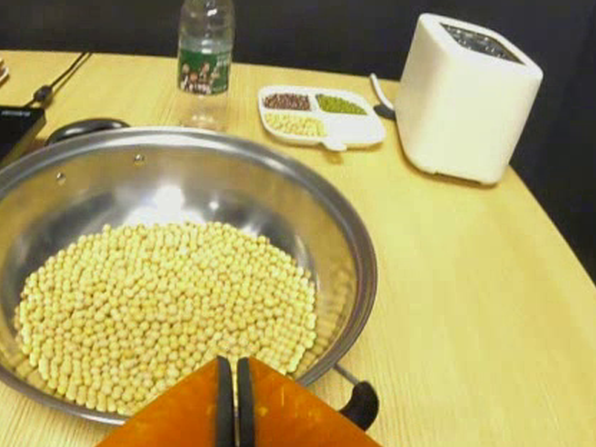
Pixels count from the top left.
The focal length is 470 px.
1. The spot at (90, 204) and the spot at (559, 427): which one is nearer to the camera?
spot at (559, 427)
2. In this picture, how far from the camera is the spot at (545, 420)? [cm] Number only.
25.8
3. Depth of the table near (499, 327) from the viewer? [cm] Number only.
32.8
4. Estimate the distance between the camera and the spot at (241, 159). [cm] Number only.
35.3
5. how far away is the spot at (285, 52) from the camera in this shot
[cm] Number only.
78.0
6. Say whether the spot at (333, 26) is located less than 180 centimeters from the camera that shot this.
yes
